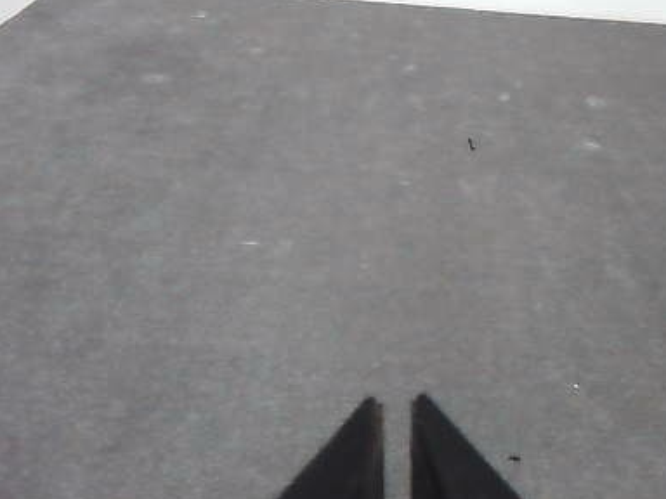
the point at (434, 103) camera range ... 523mm
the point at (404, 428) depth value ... 280mm
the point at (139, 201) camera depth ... 403mm
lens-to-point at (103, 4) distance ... 666mm
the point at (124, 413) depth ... 284mm
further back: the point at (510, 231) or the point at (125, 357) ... The point at (510, 231)
